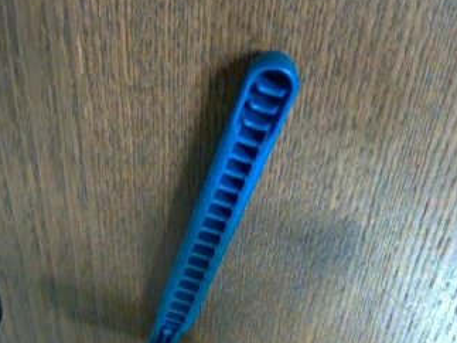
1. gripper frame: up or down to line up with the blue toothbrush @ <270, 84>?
up
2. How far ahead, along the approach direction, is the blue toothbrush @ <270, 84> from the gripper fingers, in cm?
2
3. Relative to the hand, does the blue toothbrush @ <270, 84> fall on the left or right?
right
